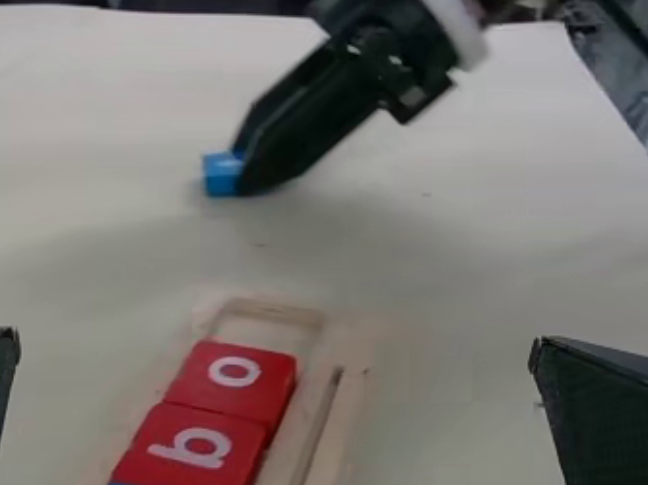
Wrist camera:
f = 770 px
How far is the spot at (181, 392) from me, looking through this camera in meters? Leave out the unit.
0.207
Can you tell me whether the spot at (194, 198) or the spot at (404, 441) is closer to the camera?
spot at (404, 441)
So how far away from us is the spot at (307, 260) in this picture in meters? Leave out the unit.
0.305
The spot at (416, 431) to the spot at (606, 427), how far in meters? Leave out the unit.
0.137
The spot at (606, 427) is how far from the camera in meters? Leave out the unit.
0.088
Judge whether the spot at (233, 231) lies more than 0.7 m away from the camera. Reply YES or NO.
NO
